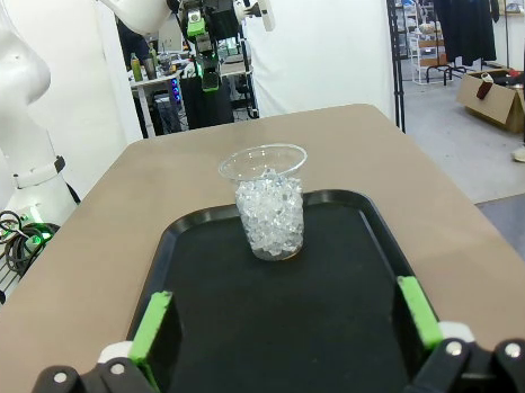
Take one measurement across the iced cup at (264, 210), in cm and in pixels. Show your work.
Actual size: about 12.7 cm
Edges: (264, 145), (264, 259)
Apparent size = 259 - 145 = 114 px
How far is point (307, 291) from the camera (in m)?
0.38
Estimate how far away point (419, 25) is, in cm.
481.5
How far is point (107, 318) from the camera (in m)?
0.38
